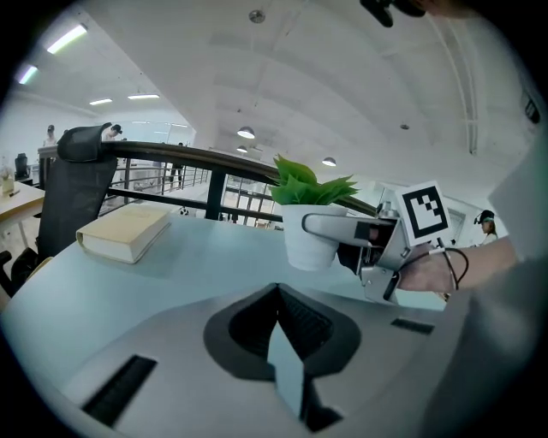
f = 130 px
Less than 6 metres from the camera: is that where point (205, 112) is?

yes

Less than 0.4 metres from the camera: is that where point (240, 281) is?

yes

Less than 7 metres from the camera: is that where point (347, 162) is?

yes

Less than 0.6 metres from the camera: is that where point (265, 246) is?

yes

Less than 0.093 metres from the camera: is that where point (354, 263) is?

no

Less than 2 metres from the camera: is that where point (275, 110) is?

no

For this image, determine the depth of point (389, 162). Report lengths in m. Digits only.

3.13

